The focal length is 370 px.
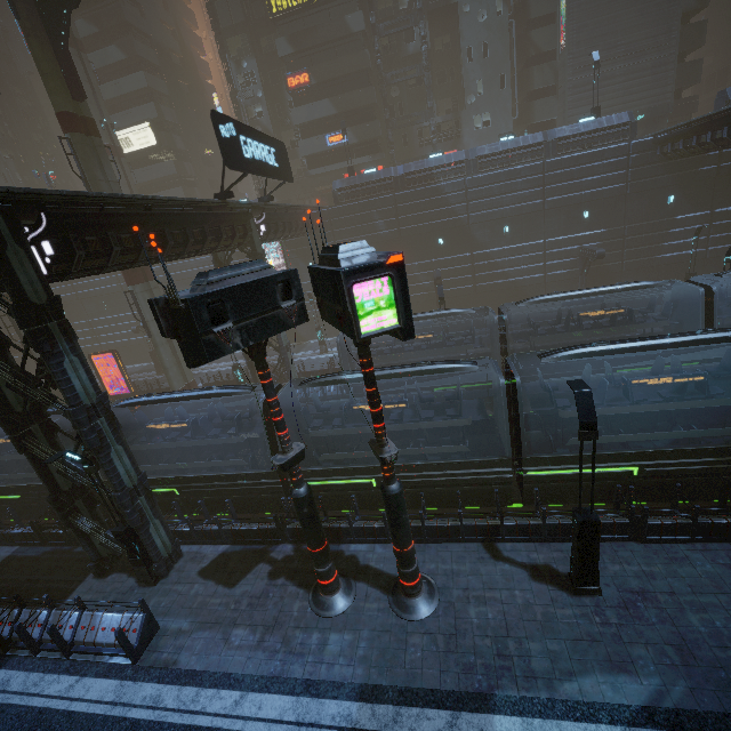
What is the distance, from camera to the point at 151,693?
9266mm

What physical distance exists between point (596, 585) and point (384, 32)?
153 ft

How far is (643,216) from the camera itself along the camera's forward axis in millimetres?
29250

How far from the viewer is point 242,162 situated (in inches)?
611

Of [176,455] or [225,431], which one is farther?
[176,455]

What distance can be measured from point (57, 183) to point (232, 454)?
224 feet

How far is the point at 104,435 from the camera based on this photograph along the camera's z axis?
1098 centimetres

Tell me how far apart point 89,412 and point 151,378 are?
28572 millimetres

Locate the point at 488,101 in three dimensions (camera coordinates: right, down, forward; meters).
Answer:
(12.79, -27.54, 38.06)

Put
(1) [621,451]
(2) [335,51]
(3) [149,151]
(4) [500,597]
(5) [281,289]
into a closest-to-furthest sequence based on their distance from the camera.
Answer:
(5) [281,289], (4) [500,597], (1) [621,451], (2) [335,51], (3) [149,151]

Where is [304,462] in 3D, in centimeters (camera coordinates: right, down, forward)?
(-252, 398, 1509)

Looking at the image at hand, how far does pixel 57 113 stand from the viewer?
2114 cm

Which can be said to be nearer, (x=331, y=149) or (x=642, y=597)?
(x=642, y=597)

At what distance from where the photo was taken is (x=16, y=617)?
11430mm

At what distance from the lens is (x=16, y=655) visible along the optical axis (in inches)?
431

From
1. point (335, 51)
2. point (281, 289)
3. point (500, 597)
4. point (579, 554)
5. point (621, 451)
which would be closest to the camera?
point (281, 289)

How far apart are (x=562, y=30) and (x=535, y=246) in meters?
40.1

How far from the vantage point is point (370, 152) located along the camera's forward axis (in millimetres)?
39250

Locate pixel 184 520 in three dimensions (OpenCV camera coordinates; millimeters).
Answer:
(-6679, 5710, 13484)

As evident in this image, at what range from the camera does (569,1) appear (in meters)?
33.1

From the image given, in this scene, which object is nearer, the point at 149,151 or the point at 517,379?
the point at 517,379

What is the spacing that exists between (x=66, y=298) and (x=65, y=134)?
2554cm

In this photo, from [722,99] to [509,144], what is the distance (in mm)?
14954
